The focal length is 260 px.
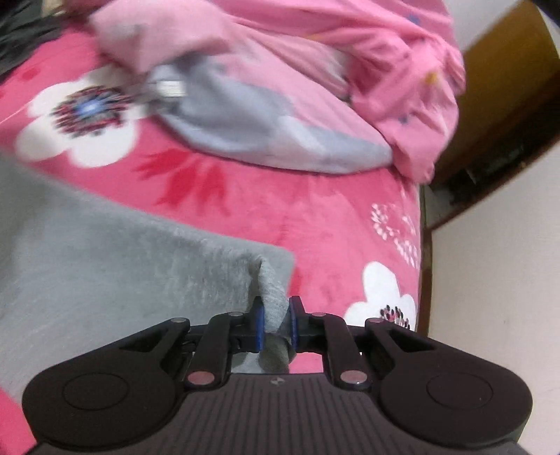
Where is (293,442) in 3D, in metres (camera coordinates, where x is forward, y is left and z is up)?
(0.037, -0.002, -0.037)

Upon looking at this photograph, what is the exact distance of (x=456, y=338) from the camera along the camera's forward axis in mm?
880

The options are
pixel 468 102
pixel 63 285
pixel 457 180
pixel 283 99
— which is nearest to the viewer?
pixel 63 285

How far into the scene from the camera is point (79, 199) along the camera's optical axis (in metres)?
0.191

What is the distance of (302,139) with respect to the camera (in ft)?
1.185

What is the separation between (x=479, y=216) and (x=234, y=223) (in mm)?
1421

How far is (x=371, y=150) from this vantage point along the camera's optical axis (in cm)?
47.6

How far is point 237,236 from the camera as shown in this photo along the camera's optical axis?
1.003 feet

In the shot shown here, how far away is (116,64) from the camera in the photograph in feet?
1.054

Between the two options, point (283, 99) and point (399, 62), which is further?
point (399, 62)

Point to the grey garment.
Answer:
(123, 263)

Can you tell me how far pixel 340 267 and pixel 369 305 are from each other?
73 millimetres

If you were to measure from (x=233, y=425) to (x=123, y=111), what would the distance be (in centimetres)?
40.6

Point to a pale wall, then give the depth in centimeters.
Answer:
(490, 280), 87.5 centimeters

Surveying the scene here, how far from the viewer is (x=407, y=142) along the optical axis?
1.690ft

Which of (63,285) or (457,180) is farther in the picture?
(457,180)

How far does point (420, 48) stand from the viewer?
1.343ft

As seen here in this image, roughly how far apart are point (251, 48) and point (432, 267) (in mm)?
1400

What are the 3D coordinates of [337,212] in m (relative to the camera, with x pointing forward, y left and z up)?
(0.416, -0.092, 0.048)
